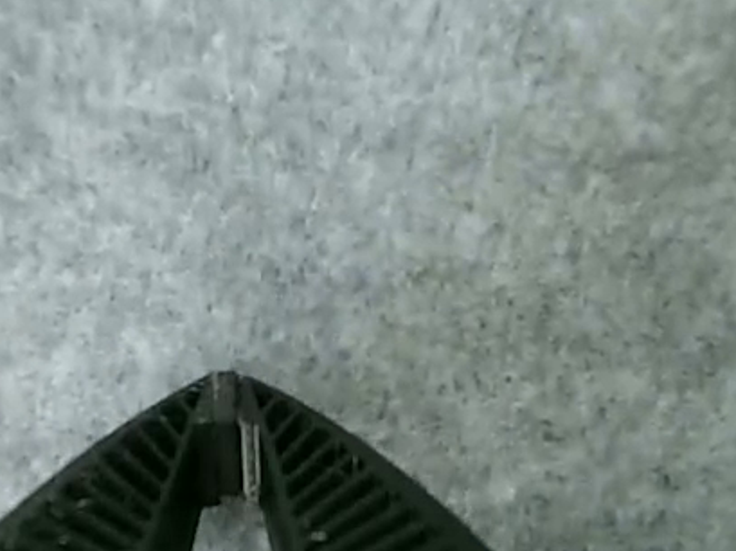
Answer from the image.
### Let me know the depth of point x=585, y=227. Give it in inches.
4.9 inches

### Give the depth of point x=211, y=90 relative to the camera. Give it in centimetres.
11.6 centimetres

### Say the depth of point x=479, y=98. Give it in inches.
4.7 inches

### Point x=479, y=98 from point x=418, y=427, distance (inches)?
1.9 inches

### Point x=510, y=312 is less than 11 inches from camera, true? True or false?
True

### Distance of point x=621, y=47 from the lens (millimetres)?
121 millimetres

